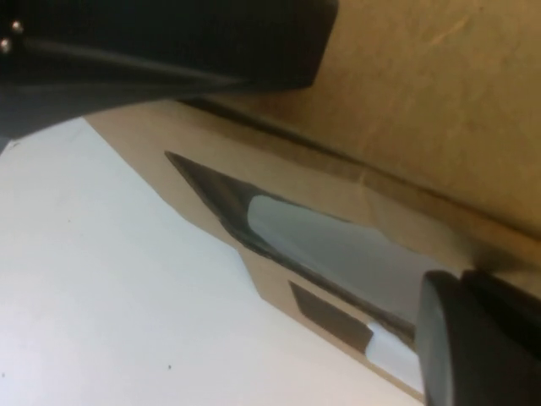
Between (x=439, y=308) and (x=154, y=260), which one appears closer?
(x=439, y=308)

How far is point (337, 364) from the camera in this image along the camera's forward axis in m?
0.390

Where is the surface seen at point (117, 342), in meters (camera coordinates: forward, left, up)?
(0.457, 0.130, -0.120)

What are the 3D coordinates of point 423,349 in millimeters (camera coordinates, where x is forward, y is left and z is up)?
(114, -35, -31)

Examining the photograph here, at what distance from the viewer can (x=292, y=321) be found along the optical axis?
16.43 inches

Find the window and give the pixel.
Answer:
(321, 245)

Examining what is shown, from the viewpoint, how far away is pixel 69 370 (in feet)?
1.502

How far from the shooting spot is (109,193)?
0.552 m

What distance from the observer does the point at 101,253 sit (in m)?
0.515

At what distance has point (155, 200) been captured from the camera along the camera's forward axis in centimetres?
52.7

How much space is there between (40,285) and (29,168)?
0.547 feet

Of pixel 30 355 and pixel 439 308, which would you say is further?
pixel 30 355

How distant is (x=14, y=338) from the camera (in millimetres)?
494

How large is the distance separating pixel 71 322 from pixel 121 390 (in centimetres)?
9.1

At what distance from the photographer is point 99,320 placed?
47.5 centimetres

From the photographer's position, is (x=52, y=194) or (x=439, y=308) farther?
(x=52, y=194)

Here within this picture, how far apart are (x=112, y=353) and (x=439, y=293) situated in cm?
40.6

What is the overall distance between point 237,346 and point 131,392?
9.8 cm
